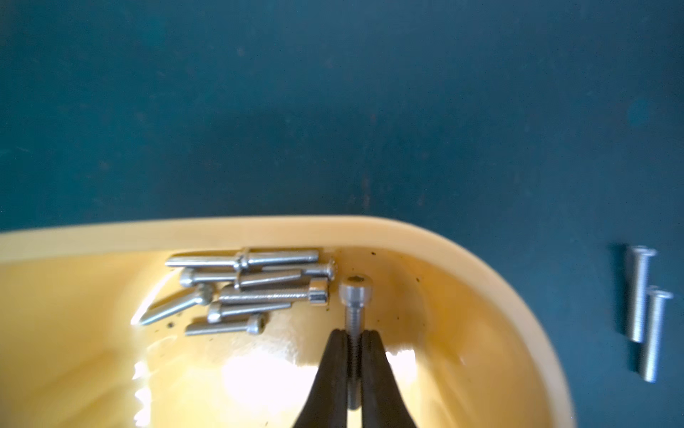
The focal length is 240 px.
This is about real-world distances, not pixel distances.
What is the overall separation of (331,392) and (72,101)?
0.170 m

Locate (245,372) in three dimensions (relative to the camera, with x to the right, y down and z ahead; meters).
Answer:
(-0.048, 0.074, 0.118)

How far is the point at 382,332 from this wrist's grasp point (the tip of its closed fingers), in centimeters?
3.0

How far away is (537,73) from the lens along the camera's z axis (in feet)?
0.395

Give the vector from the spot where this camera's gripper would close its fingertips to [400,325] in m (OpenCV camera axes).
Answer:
(0.027, 0.002, 0.023)

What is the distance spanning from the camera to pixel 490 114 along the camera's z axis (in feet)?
0.394

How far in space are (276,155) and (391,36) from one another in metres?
0.079

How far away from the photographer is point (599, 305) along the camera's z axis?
0.121 m

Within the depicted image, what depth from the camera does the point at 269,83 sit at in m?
0.119

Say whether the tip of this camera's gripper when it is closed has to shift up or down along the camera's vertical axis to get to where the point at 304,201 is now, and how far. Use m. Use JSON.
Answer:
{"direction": "up", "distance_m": 0.055}

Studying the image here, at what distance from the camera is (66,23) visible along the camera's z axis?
117 mm

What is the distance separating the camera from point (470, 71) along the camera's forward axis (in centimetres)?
12.0

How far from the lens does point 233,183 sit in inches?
4.65

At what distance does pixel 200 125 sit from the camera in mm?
118

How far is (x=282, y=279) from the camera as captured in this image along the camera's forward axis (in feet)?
0.363

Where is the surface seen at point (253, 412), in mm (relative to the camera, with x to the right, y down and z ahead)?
(-44, 92, 118)

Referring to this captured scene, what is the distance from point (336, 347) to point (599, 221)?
0.469 ft

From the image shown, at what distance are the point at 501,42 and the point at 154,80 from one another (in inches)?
6.84

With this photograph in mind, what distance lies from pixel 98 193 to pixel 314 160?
0.107 metres

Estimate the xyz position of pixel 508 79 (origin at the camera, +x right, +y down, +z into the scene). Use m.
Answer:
(0.083, -0.062, 0.120)

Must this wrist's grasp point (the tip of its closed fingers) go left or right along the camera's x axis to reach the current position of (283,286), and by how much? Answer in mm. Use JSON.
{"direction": "left", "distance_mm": 29}
